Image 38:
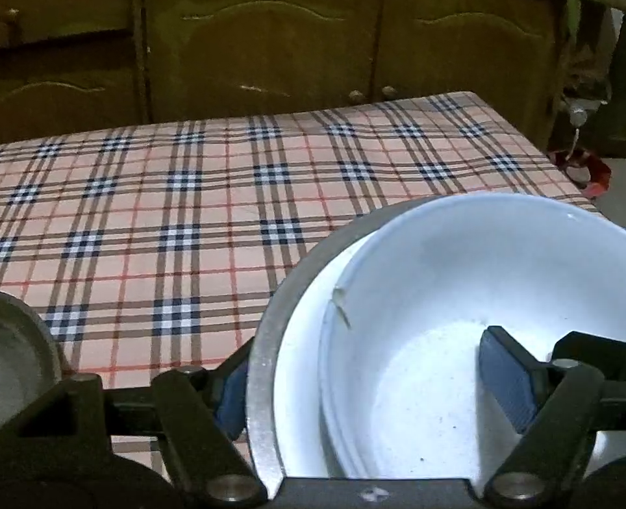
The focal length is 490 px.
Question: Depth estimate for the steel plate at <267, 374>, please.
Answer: approximately 11.0 centimeters

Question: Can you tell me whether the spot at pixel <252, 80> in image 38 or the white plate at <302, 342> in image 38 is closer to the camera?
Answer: the white plate at <302, 342> in image 38

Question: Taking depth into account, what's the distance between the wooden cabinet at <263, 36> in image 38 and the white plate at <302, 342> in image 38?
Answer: approximately 70.1 centimeters

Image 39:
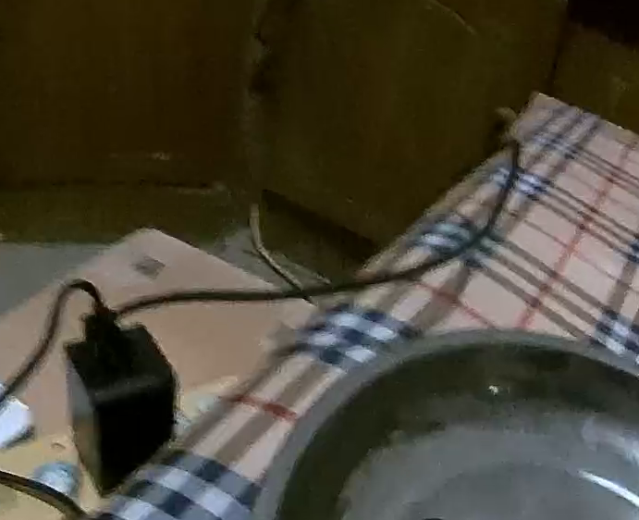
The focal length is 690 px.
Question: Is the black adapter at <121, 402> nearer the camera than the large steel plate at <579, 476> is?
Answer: nope

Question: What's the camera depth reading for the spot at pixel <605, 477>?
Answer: approximately 22.3 centimeters

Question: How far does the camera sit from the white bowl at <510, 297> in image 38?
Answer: approximately 15.8 centimeters

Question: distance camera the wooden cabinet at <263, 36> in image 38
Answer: approximately 71.0 centimeters

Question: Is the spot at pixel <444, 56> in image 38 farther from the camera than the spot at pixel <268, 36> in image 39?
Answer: nope

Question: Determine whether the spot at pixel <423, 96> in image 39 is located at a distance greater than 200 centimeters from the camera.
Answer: nope

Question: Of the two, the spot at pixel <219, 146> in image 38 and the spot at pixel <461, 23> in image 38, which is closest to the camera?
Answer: the spot at pixel <219, 146> in image 38

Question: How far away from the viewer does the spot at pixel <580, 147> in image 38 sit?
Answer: approximately 110.3 centimeters

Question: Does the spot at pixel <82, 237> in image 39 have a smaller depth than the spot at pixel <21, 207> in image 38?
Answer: nope

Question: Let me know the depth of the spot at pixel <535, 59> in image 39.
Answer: approximately 75.2 centimeters

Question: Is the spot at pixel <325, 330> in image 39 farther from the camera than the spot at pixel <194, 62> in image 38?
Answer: nope

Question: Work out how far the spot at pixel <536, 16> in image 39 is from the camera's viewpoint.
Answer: approximately 72.8 centimeters

